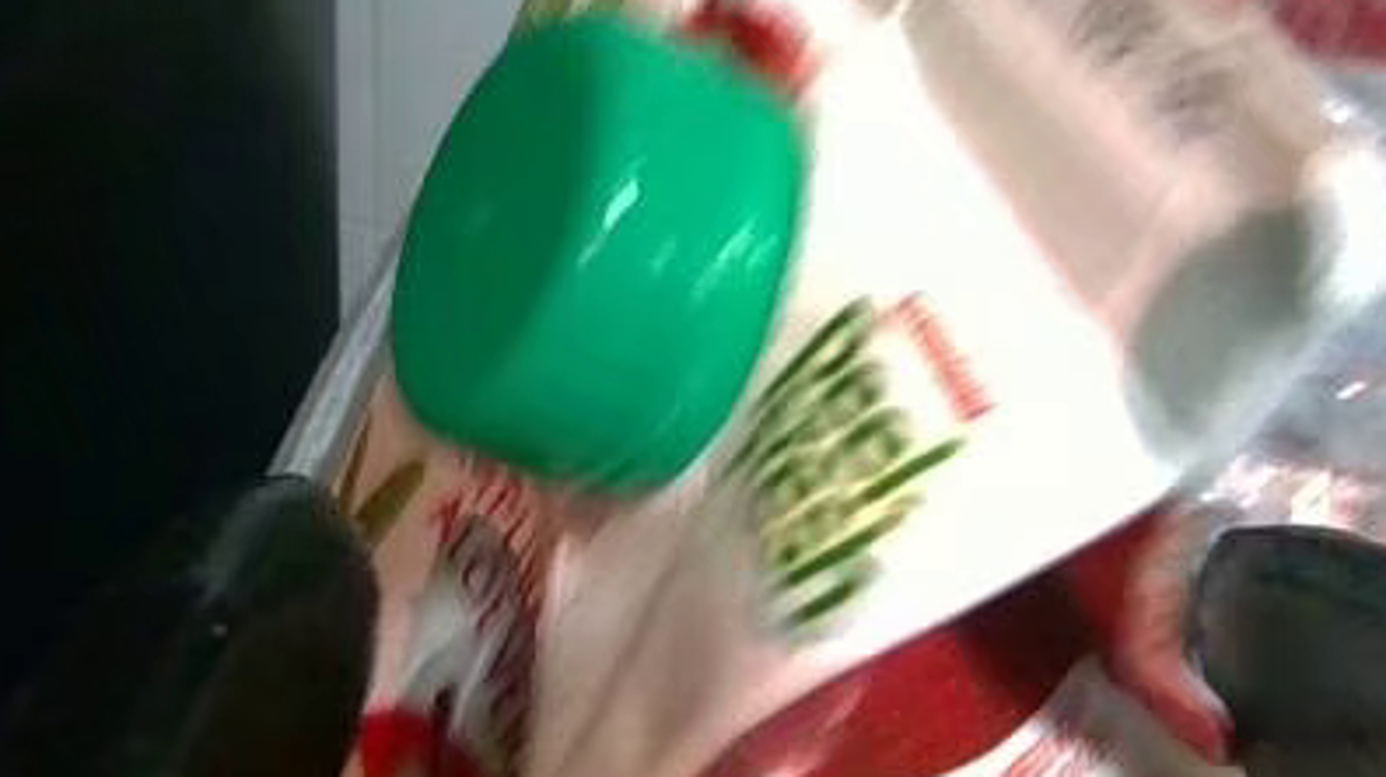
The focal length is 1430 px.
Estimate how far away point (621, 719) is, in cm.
9.3
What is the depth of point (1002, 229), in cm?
8.6
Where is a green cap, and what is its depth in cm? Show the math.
Location: (600, 250)
Edge pixels: (508, 463), (694, 40)
Apparent size = sqrt((694 - 508)^2 + (463 - 40)^2) = 462 px
Real size: about 3.0 cm
Distance from the camera = focal length * real size / apparent size = 1430 * 3.0 / 462 = 9.3 cm
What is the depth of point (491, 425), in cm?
9.3
